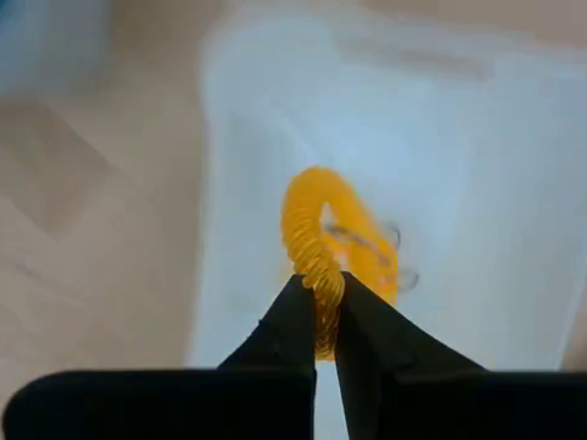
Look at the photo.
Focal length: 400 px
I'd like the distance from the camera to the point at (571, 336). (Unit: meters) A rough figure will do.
0.24m

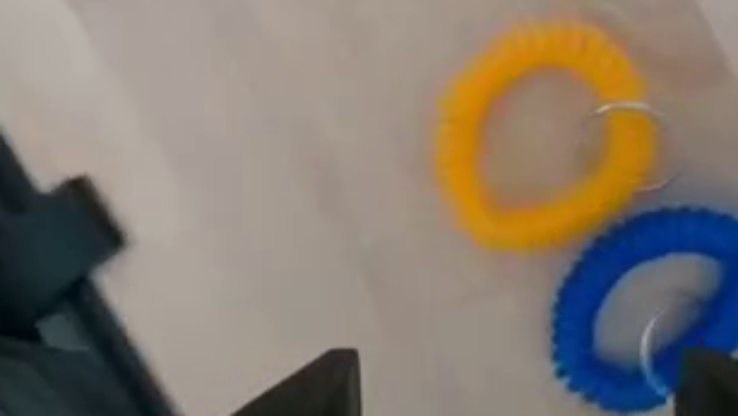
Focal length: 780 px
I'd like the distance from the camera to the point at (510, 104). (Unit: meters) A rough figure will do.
0.18m

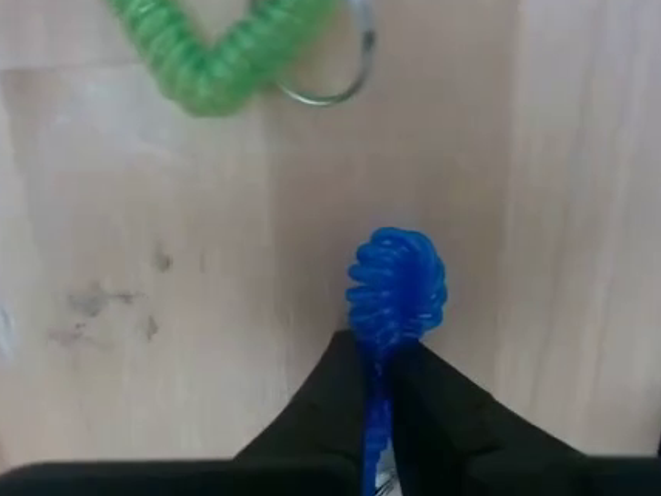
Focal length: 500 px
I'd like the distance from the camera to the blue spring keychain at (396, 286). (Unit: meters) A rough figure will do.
0.10m

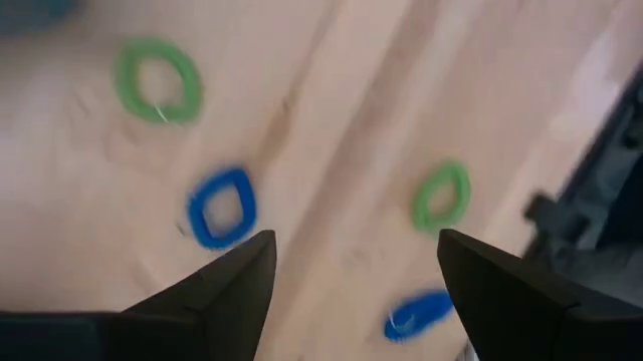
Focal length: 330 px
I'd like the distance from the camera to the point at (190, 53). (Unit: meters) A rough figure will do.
0.21m

